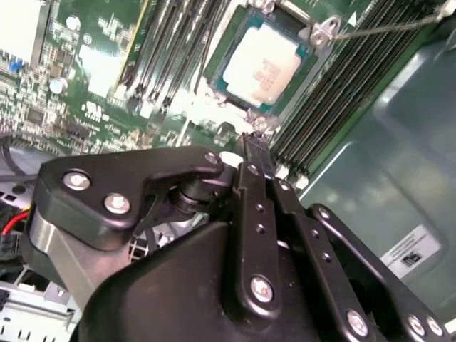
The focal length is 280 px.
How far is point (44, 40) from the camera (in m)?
0.185
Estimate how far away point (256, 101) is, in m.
0.205
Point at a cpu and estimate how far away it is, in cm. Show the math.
Position in the image: (263, 63)
Opposite edges: (237, 103), (282, 27)
Size in pixels = sqrt((282 - 237)^2 + (103 - 27)^2) = 88 px
True size: about 5.8 cm
Distance from the camera = focal length * true size / size in pixels = 280 * 5.8 / 88 = 18.5 cm
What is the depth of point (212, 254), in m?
0.076
